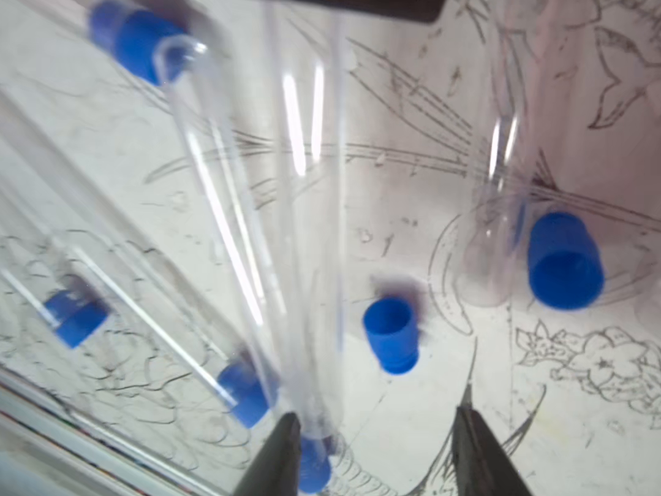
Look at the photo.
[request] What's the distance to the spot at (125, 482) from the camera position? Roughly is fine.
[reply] 11 inches from the camera.
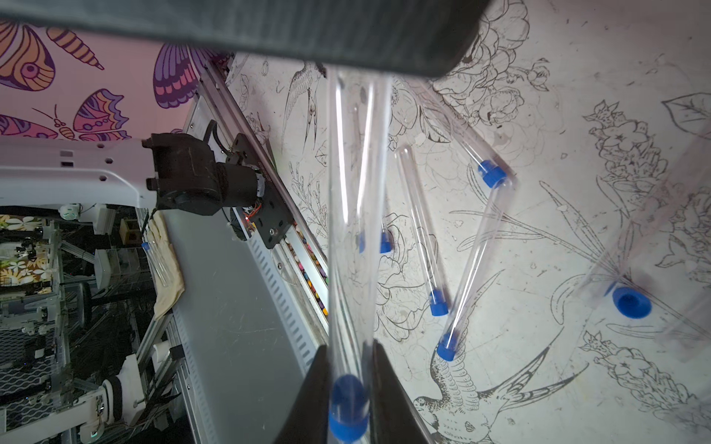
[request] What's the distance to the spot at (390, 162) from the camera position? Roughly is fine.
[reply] 11 inches from the camera.
